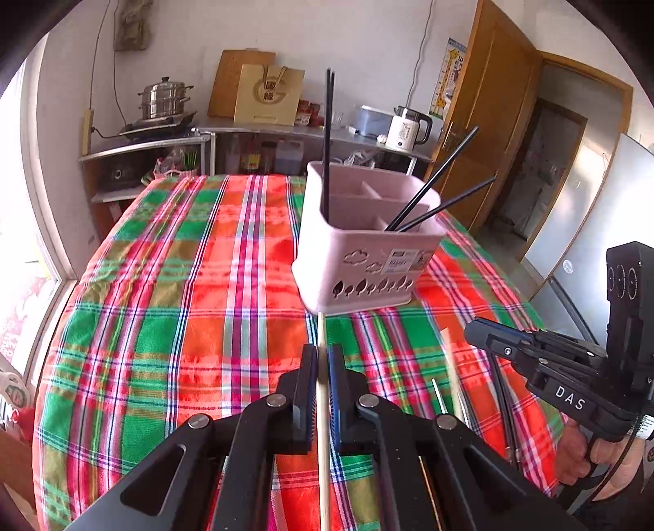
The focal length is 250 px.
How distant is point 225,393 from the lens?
0.625ft

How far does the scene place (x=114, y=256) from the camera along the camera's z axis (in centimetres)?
26.4

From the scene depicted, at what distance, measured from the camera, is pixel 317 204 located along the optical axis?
22.4 cm

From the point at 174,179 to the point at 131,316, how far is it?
0.388 metres

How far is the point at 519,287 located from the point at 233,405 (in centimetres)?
259.5

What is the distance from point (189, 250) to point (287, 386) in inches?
11.45

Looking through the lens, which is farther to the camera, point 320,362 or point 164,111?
point 164,111

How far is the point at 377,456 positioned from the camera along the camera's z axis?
0.060 metres

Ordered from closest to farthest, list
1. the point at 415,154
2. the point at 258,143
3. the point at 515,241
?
the point at 415,154
the point at 258,143
the point at 515,241

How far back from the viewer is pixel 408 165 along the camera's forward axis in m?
1.198

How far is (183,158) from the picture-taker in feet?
3.059

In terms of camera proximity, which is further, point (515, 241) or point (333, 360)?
point (515, 241)

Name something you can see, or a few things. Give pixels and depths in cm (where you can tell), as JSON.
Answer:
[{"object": "plaid tablecloth", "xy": [196, 327], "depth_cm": 22.8}, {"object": "pink utensil basket", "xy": [368, 262], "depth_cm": 24.6}, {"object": "pale wooden chopstick", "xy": [323, 441]}]

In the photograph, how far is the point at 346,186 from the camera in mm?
275

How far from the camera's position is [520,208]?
281.2cm

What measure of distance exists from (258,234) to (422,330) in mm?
267

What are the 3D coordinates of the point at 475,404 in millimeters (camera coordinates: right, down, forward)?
(171, 135, 225)

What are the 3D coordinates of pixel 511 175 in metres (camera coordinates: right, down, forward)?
(2.448, -1.454, 2.376)
